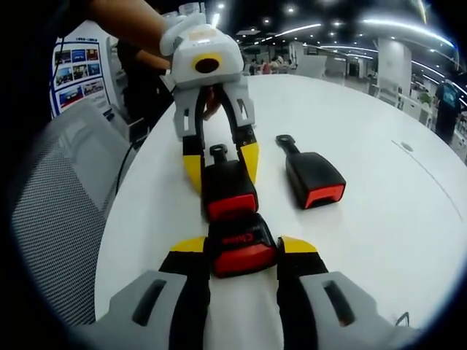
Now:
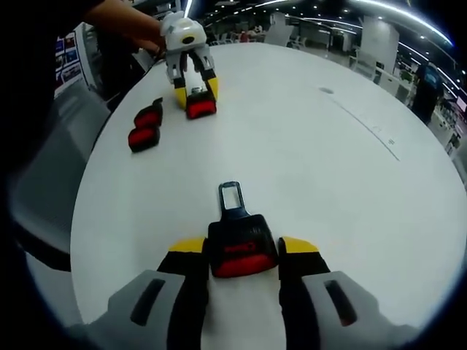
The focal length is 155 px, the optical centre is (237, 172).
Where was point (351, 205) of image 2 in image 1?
out of view
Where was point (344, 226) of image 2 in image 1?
out of view
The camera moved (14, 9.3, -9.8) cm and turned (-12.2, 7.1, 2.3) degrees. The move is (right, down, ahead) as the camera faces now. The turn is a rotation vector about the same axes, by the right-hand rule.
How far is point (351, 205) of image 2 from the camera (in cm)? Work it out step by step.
Same point in image 1: out of view, so can't triangulate
Depth by eye ≈ 14.9 cm
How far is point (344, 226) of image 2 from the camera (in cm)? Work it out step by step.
Same point in image 1: out of view, so can't triangulate
Depth by eye ≈ 13.4 cm
